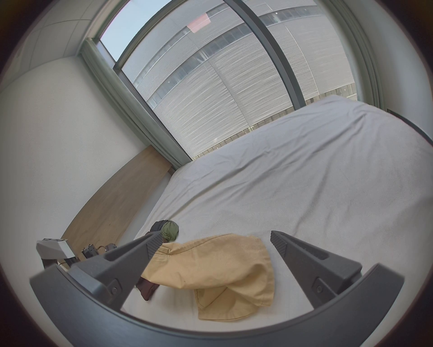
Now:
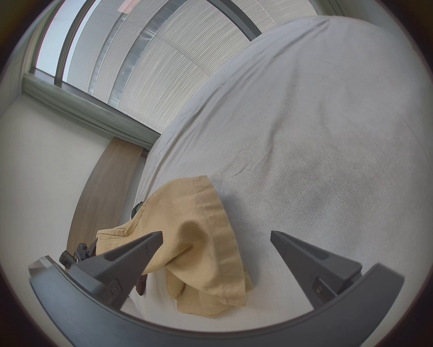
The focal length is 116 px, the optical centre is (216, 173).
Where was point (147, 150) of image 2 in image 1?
[174, 168]
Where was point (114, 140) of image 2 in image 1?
[149, 148]
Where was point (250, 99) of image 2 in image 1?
[290, 187]
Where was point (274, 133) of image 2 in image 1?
[299, 223]
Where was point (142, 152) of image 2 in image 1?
[170, 168]
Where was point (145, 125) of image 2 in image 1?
[181, 146]
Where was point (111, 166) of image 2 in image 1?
[139, 171]
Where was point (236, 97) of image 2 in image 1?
[279, 177]
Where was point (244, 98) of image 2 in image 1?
[285, 183]
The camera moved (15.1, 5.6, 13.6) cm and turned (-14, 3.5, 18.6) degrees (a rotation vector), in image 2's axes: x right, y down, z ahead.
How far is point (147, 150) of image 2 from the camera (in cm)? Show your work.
Match in image 1: (174, 168)
Lens distortion: too large to triangulate
Estimated depth ≈ 128.2 cm
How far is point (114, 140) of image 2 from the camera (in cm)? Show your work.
Match in image 1: (149, 148)
Lens distortion: too large to triangulate
Estimated depth ≈ 104.0 cm
